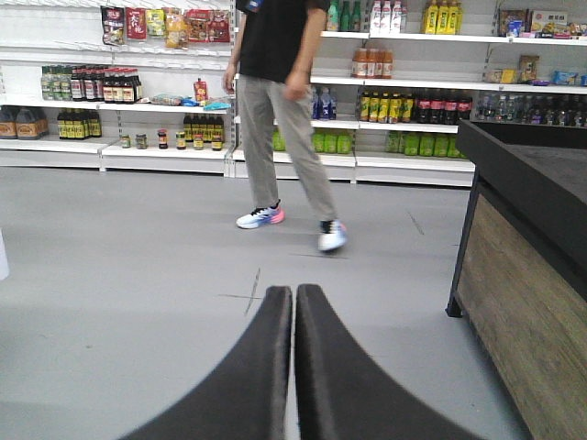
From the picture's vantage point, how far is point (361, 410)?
0.065 metres

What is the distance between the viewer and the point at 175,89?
3474 millimetres

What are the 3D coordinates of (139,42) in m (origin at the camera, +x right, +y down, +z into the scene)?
(-1.101, -1.206, 3.343)

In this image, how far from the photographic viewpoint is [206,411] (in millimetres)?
64

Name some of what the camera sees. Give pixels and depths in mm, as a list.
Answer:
- person [275, 110]: 2051 mm
- shelves [414, 162]: 3257 mm

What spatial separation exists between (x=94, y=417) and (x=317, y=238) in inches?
54.01

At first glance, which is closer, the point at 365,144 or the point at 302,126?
the point at 302,126

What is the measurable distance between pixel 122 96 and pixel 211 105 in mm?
620

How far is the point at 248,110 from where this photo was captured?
7.183ft

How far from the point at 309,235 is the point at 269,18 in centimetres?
107.5

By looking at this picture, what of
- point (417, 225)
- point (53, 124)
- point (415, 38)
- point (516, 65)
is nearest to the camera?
point (417, 225)

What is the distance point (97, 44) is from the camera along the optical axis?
11.035ft

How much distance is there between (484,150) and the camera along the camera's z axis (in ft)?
4.398

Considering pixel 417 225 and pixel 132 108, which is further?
pixel 132 108

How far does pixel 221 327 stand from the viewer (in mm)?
1626

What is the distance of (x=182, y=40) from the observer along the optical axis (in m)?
3.291

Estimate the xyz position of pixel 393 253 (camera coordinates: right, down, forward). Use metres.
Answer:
(0.503, 0.230, 2.227)

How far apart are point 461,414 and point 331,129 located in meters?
2.354
